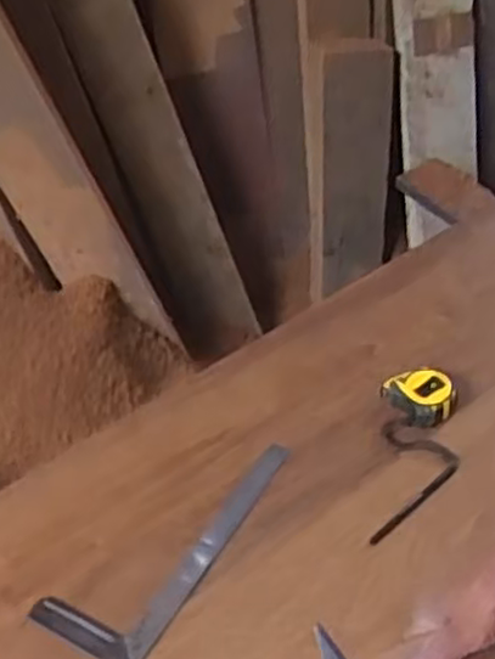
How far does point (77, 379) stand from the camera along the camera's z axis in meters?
1.22

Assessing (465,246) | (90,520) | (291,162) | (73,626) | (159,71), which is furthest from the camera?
(291,162)

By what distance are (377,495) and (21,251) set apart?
2.139 ft

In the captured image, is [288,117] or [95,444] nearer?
[95,444]

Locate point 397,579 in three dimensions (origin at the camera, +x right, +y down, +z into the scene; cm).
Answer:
(14.8, 24.8, 80.9)

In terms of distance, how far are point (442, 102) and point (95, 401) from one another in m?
0.72

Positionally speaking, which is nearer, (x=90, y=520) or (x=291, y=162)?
(x=90, y=520)

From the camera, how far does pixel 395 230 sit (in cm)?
145.7

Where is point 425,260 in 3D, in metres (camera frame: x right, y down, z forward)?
(0.237, -0.092, 1.110)

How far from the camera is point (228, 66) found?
135.8 cm

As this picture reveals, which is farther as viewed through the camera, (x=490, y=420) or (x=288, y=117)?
(x=288, y=117)

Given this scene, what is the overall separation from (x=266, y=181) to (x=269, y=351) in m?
0.51

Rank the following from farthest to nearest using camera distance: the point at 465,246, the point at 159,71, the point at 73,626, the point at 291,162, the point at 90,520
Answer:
1. the point at 291,162
2. the point at 159,71
3. the point at 465,246
4. the point at 90,520
5. the point at 73,626

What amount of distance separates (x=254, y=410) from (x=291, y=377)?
0.06 m

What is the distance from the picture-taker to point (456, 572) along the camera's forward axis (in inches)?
31.62

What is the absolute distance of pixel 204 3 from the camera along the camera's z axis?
1.30m

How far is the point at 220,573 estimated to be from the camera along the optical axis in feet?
2.76

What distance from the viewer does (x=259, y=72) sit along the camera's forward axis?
137.6cm

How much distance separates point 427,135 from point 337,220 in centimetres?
20.4

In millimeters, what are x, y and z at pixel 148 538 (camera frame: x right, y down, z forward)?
(-104, 220, 881)

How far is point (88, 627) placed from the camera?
81.1cm

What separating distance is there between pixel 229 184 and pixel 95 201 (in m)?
0.28

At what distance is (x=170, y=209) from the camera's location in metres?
1.41
